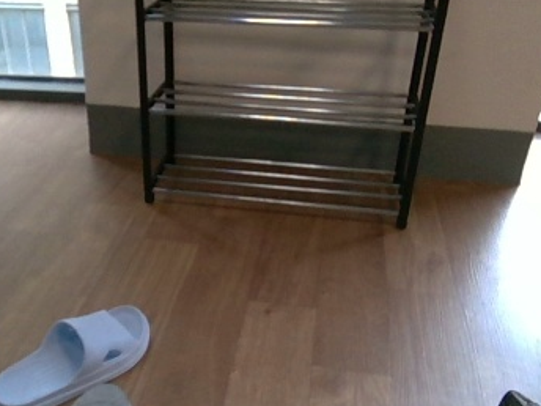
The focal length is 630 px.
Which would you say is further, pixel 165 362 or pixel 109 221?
pixel 109 221

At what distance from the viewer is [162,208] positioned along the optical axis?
1.206m

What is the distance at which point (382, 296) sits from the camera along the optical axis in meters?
0.990

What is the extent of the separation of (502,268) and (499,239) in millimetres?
97

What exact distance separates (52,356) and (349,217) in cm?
64.3

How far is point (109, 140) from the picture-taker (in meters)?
1.401

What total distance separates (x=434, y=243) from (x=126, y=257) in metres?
0.544

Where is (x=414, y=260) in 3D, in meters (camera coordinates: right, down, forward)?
(0.239, 0.099, 1.095)

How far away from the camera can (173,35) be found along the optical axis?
4.288ft

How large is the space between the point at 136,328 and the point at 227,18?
626mm

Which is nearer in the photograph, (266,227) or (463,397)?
(463,397)

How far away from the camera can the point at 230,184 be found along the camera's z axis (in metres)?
1.319

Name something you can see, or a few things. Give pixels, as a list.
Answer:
- wall (513, 25)

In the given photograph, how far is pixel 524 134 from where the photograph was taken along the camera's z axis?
1326 millimetres

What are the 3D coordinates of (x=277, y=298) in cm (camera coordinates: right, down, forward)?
(1.0, 14.7, 96.6)

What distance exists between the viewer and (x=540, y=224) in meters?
1.242

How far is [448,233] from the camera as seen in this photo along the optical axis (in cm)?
119.0
